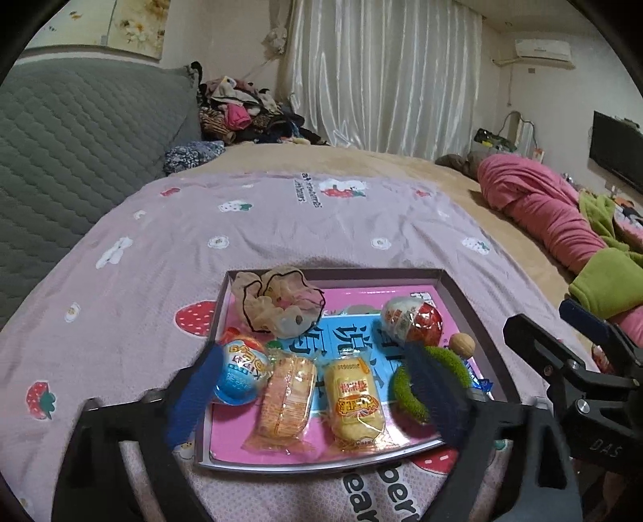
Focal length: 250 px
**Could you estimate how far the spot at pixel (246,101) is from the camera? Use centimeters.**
~135.6 centimeters

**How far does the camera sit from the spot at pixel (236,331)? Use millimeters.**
~220 millimeters

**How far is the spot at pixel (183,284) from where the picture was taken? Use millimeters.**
~304 millimeters

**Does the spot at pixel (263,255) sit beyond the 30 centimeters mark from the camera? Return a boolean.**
true

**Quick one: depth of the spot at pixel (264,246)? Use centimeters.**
~37.6 centimeters

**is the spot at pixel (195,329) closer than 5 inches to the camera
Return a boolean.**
false

